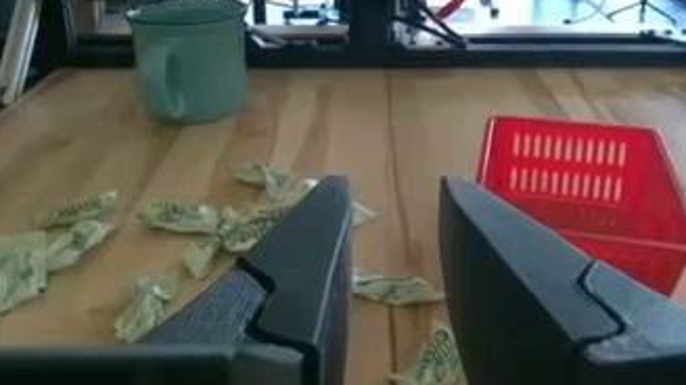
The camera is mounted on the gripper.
Shift the hand to face the crinkled packet at x=17, y=254: how much over and up or down?
(A) left by 21.0 cm, up by 17.8 cm
(B) left by 21.0 cm, down by 17.8 cm
(C) right by 21.0 cm, up by 17.8 cm
(D) right by 21.0 cm, down by 17.8 cm
Answer: (B) left by 21.0 cm, down by 17.8 cm
how far in front of the tool tip is the red basket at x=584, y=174, along the approach
(A) 32.6 cm
(B) 57.9 cm
Answer: (A) 32.6 cm
Which way to the red basket from the tool tip, left or right?
(A) left
(B) right
Answer: (B) right
how far ahead of the gripper tips is the crinkled packet at x=17, y=254 along its axis
(A) 25.6 cm
(B) 18.0 cm
Answer: (A) 25.6 cm
